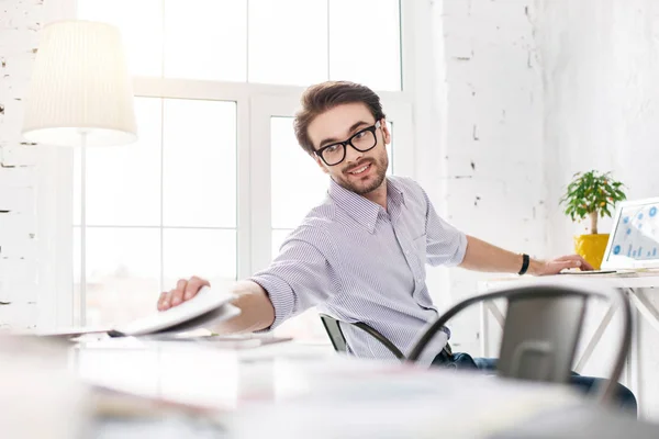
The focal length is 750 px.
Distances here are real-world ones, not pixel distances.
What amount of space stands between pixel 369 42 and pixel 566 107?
0.87 meters

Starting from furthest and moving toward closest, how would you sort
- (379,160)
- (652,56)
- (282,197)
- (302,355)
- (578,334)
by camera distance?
(282,197) > (652,56) > (379,160) > (578,334) > (302,355)

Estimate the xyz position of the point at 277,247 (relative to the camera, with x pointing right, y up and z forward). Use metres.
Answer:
(-0.21, -0.11, 2.99)

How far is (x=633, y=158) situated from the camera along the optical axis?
266 cm

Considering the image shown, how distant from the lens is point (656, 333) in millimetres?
2605

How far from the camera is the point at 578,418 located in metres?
0.28

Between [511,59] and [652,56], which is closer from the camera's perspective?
[652,56]

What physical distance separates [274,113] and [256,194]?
34 cm

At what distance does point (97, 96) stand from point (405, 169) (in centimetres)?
135

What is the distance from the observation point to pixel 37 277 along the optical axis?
264cm

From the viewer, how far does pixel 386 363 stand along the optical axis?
42cm

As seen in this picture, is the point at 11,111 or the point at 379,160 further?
the point at 11,111

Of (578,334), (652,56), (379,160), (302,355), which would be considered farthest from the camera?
(652,56)

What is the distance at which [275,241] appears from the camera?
2.99m

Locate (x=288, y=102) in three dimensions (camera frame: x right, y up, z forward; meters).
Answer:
(-0.17, 0.48, 3.05)

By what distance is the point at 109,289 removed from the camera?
2850 mm

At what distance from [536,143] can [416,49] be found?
0.65 meters

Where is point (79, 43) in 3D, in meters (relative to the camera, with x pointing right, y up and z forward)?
(-0.77, 0.54, 2.29)

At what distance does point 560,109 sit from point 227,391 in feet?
9.80

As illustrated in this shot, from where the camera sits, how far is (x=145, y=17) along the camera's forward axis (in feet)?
9.87

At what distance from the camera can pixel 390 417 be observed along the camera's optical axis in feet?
0.92

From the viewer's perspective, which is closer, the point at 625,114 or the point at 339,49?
the point at 625,114

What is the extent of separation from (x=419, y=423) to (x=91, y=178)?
2805mm
